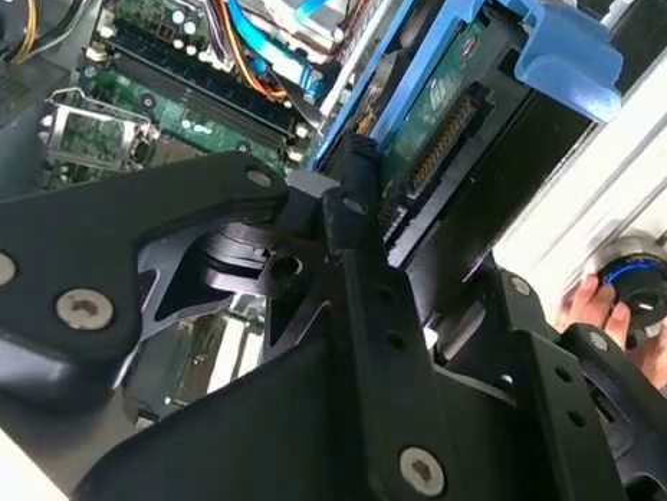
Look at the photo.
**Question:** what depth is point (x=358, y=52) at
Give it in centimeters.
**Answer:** about 25.4cm

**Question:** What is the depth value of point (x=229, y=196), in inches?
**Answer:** about 4.0in

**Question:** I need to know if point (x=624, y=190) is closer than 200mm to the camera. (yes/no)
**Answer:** no

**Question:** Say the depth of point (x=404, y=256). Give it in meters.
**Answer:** about 0.126m

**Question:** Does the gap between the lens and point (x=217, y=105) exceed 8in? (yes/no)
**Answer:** yes

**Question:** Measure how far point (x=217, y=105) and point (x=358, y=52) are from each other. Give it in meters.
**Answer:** about 0.171m

